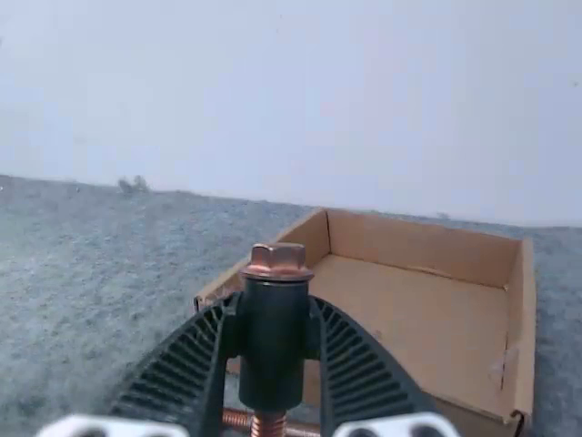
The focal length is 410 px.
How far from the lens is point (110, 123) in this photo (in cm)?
54.2

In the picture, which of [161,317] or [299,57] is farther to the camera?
[299,57]

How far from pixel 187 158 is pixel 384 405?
0.490 m

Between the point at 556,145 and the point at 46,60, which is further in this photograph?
the point at 46,60

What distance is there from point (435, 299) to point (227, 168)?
31.3cm

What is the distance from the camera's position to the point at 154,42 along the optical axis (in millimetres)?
480

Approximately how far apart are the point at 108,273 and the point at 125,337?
9.9 cm

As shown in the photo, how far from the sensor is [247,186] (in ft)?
1.706

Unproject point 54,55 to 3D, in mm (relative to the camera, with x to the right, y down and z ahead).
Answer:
(-314, -209, 525)

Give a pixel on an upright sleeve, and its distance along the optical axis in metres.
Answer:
[271, 350], 0.114 metres

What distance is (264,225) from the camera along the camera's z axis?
0.447 meters

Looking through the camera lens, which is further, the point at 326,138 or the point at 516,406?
the point at 326,138

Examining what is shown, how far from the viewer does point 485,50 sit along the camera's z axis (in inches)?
15.22

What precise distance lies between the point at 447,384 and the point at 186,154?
41.3 cm

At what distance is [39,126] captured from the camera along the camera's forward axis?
1.891 ft

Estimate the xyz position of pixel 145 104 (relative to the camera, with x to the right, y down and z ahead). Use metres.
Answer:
(-0.192, -0.144, 0.515)

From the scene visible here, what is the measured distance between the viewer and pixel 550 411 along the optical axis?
210 millimetres

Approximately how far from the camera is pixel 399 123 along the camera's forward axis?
0.435 metres
